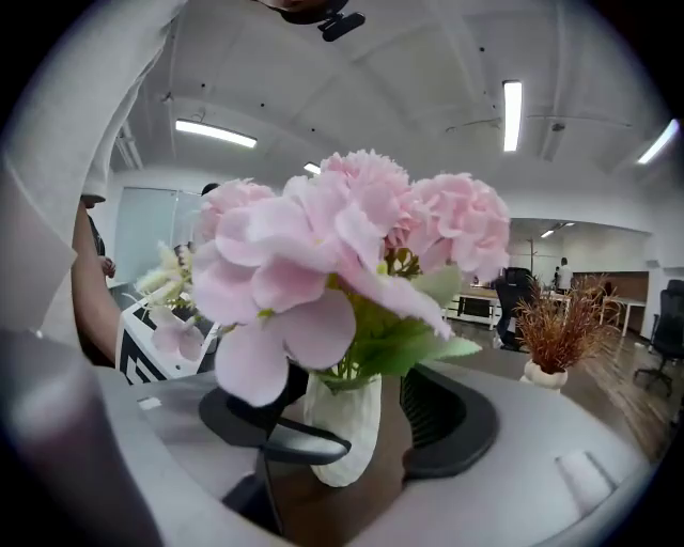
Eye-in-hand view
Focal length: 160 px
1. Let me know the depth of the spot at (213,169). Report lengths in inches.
91.0 in
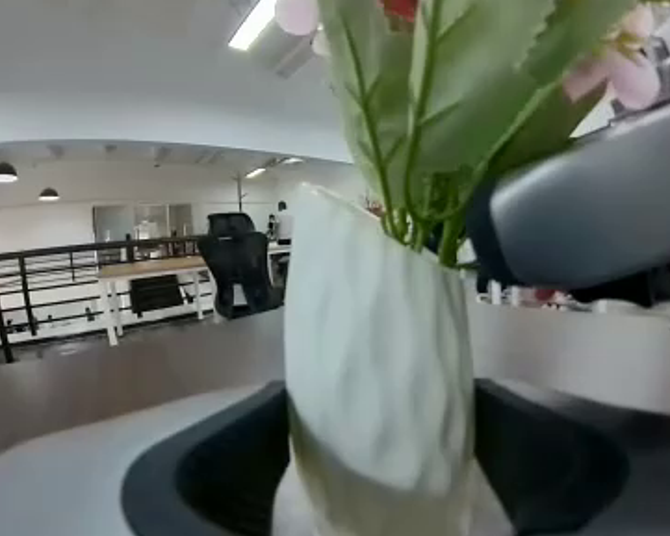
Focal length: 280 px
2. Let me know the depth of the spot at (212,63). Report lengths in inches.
119.8 in
